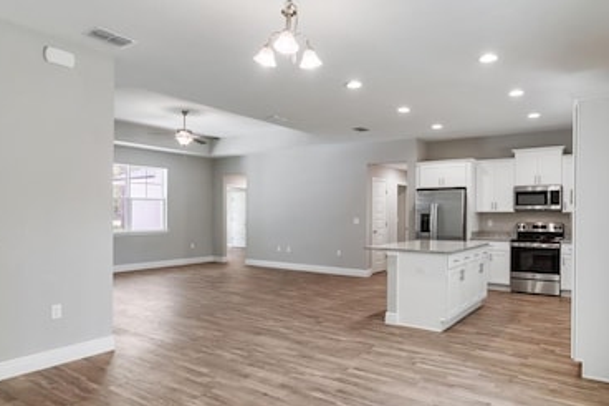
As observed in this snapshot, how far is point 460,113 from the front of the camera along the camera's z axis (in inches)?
246

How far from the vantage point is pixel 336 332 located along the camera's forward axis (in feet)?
15.4

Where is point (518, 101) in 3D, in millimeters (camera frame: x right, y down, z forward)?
(2930, -1363, 5472)

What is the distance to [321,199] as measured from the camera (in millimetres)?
9639

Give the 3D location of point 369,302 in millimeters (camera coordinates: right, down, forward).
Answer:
(1031, 1520, 6271)

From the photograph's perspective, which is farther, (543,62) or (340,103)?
(340,103)

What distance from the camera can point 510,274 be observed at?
22.9 feet

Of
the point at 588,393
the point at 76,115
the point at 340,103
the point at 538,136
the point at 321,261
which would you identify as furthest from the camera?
the point at 321,261

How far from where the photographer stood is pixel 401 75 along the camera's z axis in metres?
4.60

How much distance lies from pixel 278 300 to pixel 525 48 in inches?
184

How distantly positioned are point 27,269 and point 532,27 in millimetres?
4610

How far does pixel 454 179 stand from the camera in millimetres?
7725

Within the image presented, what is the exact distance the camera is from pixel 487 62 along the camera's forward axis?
4.08 meters

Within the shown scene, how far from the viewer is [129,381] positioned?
135 inches

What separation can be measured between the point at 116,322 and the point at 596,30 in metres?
5.84

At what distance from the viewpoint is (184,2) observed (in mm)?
3158

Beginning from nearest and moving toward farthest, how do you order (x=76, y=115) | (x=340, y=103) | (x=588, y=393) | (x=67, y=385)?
1. (x=588, y=393)
2. (x=67, y=385)
3. (x=76, y=115)
4. (x=340, y=103)

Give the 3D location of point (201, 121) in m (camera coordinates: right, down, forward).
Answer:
(-2.01, -1.62, 8.80)

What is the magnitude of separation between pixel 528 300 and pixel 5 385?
6.36 metres

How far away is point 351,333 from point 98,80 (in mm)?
3605

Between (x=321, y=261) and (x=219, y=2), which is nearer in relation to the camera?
(x=219, y=2)

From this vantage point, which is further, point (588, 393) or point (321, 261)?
point (321, 261)

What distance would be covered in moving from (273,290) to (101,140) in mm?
3956
